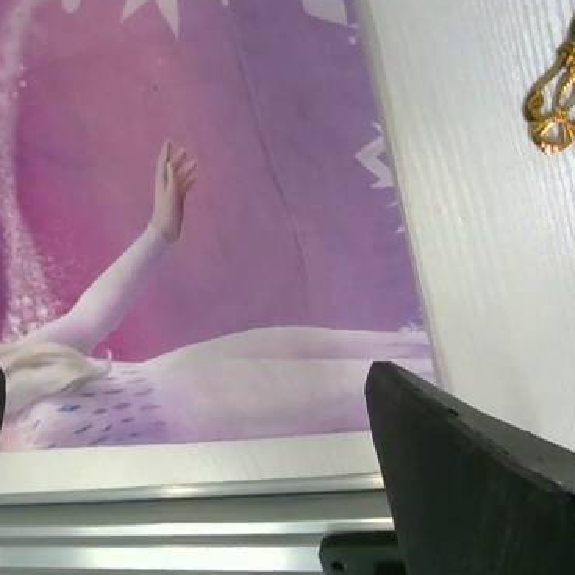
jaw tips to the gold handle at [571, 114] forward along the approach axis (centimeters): 11.3
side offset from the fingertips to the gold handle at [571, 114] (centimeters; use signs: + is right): 14.3
